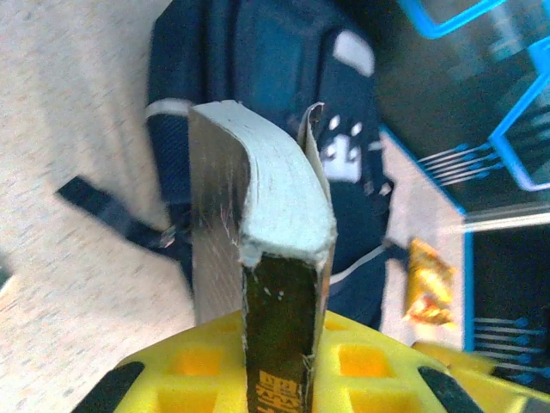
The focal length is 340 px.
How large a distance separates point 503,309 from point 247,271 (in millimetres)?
908

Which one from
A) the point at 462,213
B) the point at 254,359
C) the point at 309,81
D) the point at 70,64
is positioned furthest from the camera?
the point at 462,213

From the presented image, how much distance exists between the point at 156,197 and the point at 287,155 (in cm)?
27.7

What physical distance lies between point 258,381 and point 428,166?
30.88 inches

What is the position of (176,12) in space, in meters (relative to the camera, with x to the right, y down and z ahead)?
(-0.084, -0.164, 0.281)

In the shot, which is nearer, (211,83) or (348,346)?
(348,346)

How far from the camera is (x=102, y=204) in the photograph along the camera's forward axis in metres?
0.273

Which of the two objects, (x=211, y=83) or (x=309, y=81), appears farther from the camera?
(x=309, y=81)

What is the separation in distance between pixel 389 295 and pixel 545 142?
419 millimetres

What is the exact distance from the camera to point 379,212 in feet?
1.659

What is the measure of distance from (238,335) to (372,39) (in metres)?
0.553

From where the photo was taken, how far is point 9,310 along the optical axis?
0.238 metres

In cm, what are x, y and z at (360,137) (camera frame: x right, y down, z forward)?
(12.0, -9.7, 47.0)

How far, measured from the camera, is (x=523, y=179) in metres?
0.722

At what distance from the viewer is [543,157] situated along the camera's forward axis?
2.148 feet

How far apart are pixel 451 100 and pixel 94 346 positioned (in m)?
0.633

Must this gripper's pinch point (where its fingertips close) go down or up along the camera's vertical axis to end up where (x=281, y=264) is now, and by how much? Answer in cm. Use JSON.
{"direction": "up", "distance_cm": 2.5}

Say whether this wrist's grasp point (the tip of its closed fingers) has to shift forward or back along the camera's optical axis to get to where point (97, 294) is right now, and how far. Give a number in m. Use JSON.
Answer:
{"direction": "forward", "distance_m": 0.184}

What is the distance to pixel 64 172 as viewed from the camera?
0.908ft

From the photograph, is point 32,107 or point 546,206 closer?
point 32,107

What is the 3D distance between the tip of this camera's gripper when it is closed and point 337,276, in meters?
0.282

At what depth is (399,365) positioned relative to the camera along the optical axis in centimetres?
6.3

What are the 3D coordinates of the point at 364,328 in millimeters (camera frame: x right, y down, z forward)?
(21, 29, 78)

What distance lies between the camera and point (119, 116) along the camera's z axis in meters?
0.316

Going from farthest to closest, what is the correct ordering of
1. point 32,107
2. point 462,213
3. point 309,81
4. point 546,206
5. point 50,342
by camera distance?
point 462,213
point 546,206
point 309,81
point 32,107
point 50,342

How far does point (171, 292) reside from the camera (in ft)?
1.044

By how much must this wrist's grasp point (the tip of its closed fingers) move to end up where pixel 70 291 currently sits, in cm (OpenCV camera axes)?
(-16.4, 3.4, 17.2)
